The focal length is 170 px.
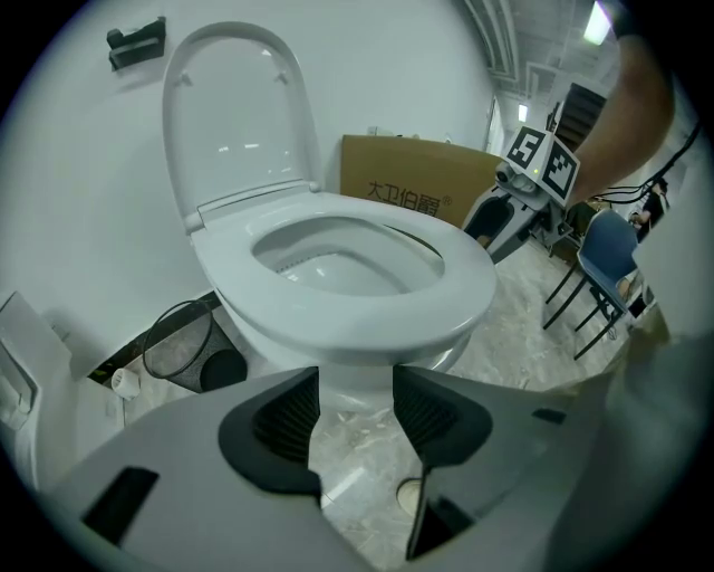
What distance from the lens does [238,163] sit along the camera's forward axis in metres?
0.315

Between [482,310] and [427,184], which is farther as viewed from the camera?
[427,184]

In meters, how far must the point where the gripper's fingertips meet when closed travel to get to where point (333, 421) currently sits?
0.493

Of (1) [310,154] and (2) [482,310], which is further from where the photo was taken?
(1) [310,154]

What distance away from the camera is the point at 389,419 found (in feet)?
1.461

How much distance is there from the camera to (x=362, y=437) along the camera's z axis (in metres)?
0.406

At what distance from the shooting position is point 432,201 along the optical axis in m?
0.566

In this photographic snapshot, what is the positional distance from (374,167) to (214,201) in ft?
2.110

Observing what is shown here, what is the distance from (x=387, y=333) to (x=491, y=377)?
2.540 feet

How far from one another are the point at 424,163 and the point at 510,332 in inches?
35.65

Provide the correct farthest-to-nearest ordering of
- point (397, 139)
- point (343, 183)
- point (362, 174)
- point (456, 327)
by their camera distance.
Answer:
1. point (343, 183)
2. point (362, 174)
3. point (397, 139)
4. point (456, 327)

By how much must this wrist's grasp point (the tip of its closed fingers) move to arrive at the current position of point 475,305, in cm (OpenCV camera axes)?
(8.2, -3.9, 0.1)

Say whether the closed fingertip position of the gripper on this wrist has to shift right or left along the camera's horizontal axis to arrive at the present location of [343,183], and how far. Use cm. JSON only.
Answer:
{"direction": "left", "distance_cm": 7.8}

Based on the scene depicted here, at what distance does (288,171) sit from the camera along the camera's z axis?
0.422 metres

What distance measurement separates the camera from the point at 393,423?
1.429ft

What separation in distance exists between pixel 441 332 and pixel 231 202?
46.9 cm

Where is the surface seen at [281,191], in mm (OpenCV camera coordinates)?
(-202, -259, 401)

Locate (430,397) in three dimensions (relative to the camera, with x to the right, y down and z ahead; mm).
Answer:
(32, 47, 61)

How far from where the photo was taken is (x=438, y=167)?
484 millimetres

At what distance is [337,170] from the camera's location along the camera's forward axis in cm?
79.8

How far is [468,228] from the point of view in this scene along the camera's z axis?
0.781 feet

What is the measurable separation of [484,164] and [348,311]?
2.059ft

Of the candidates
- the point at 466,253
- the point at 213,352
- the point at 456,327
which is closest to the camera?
the point at 456,327

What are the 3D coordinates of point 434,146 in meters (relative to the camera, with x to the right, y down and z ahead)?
(0.274, -0.488, 0.456)

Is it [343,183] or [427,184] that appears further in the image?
[343,183]

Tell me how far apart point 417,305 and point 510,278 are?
1.439 m

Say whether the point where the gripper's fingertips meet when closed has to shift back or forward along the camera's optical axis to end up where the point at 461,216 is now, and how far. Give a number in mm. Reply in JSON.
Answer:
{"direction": "forward", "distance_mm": 405}
